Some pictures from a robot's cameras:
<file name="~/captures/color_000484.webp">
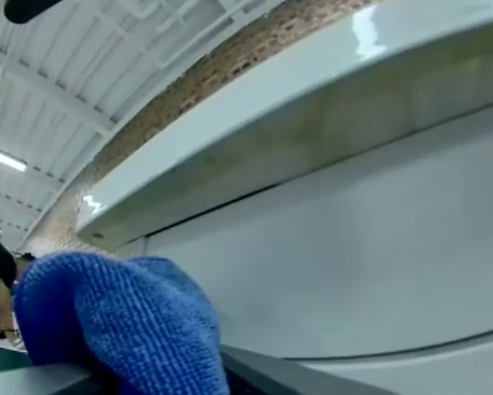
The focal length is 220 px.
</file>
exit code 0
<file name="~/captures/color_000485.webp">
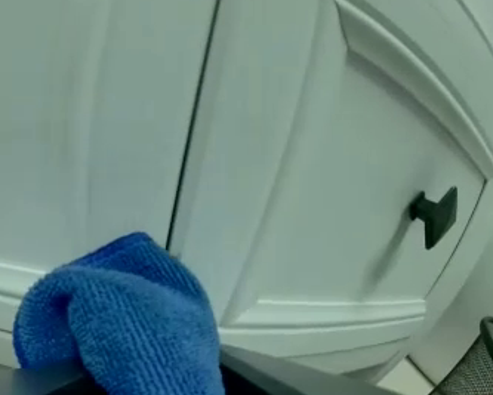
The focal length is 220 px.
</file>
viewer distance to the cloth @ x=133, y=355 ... 4.0 centimetres.
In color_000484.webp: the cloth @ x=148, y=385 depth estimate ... 3.4 centimetres.
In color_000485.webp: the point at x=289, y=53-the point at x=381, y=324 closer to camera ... The point at x=289, y=53.
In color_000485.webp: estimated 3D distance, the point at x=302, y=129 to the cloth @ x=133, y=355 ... 9.6 centimetres.
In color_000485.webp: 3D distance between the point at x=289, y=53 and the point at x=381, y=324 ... 21.5 centimetres.
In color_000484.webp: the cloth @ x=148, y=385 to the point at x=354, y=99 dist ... 12.0 centimetres.
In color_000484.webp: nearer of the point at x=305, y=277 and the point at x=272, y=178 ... The point at x=305, y=277.
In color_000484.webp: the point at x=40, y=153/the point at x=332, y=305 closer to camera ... The point at x=332, y=305.
